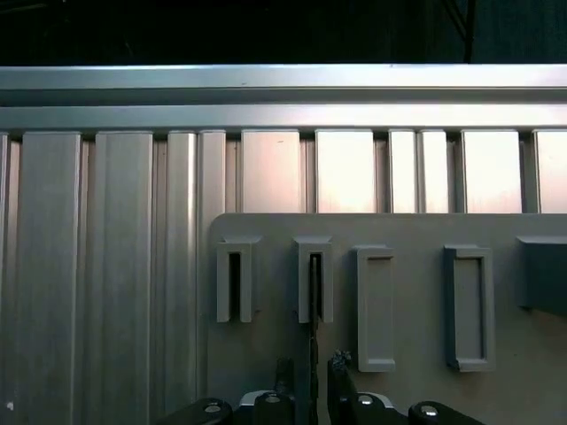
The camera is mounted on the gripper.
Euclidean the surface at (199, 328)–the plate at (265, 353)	0.036 m.
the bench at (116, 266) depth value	0.183 m.
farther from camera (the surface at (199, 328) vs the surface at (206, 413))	The surface at (199, 328).
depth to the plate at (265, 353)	0.177 m.
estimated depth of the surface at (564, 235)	0.181 m.
